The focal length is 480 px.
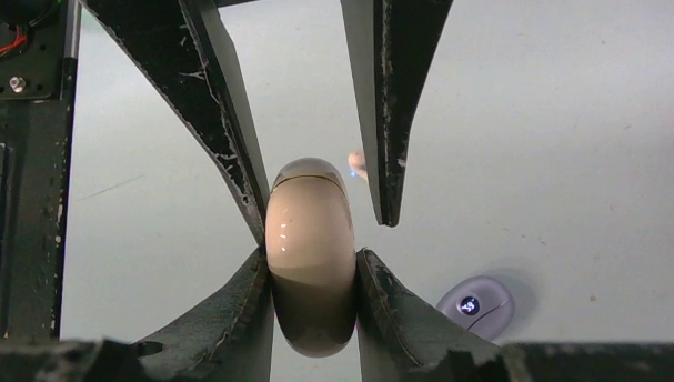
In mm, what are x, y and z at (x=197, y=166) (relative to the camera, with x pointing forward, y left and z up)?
(426, 126, 22)

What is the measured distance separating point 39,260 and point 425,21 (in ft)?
1.449

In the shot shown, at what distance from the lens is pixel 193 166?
16.78 inches

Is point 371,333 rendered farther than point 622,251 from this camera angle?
No

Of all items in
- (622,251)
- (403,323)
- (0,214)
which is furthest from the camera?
(0,214)

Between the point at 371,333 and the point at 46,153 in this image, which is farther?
the point at 46,153

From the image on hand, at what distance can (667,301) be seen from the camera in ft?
1.250

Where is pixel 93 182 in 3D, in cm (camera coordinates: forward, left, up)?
(43.1, 22.5, 0.8)

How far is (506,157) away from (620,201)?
0.315 ft

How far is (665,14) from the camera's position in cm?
41.7

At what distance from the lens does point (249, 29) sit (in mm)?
443

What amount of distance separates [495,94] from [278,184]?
13.31 inches

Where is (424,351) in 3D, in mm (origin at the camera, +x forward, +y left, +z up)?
(72, -13, -24)

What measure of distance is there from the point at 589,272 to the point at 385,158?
1.078ft

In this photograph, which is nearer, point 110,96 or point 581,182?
point 581,182

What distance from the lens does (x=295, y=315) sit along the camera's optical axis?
0.121m

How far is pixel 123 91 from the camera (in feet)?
1.452

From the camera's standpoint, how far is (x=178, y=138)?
16.98 inches

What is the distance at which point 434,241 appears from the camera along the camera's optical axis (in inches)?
15.77

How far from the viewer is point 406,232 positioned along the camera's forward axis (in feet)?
1.324

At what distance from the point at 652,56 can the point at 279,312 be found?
0.428 m

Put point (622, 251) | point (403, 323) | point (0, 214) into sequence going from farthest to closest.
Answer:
point (0, 214) > point (622, 251) > point (403, 323)

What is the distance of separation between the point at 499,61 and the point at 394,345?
394 mm
